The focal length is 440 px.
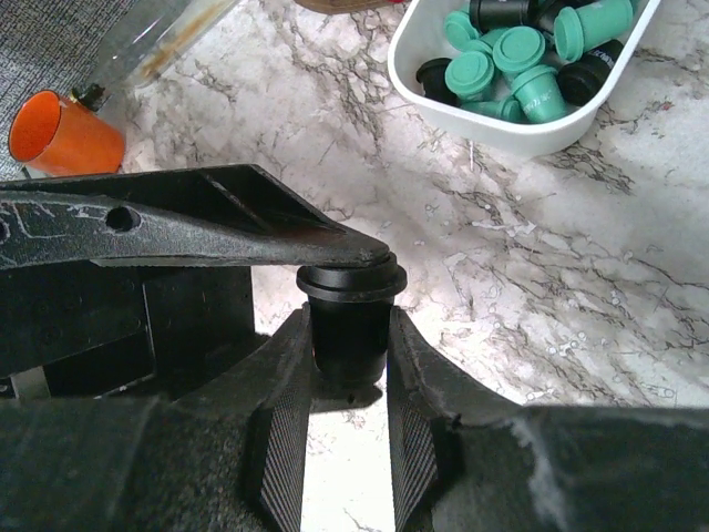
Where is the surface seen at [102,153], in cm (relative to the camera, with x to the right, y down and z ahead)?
(-29.5, -13.3, 49.9)

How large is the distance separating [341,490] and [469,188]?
26.0 centimetres

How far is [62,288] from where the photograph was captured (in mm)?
144

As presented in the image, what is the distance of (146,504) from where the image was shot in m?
0.04

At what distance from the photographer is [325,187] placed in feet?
1.33

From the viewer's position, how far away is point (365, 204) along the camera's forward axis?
38.7 cm

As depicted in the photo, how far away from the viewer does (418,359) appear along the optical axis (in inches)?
3.84

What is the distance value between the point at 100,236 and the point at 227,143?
0.37 m

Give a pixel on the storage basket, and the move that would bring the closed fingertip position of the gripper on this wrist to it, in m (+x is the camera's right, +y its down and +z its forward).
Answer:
(521, 132), offset (0.112, -0.106, 0.132)

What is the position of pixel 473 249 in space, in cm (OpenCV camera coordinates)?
(9.1, -1.5, 34.1)

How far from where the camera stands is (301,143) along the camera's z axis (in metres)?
0.43

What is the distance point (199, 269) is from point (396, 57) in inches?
9.64

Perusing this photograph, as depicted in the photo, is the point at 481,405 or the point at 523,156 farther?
the point at 523,156

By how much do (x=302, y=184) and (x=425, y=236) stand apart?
0.441ft

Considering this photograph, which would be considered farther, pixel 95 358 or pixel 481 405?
pixel 95 358

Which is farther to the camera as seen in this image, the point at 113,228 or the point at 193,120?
the point at 193,120

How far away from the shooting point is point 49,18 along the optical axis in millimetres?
524

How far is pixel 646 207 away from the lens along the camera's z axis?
301 millimetres
